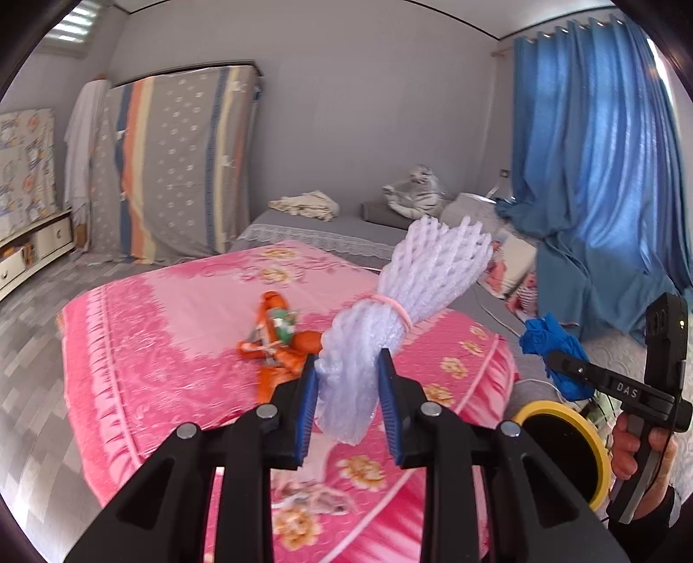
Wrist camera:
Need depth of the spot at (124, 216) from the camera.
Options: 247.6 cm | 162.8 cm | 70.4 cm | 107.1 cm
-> 162.8 cm
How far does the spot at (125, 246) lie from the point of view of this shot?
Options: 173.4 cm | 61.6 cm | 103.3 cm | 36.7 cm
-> 173.4 cm
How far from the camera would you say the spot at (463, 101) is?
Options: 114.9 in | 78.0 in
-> 78.0 in
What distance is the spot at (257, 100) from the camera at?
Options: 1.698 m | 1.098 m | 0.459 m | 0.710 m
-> 1.698 m
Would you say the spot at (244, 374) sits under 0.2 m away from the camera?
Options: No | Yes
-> No
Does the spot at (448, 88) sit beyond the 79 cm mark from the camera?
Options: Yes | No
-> Yes
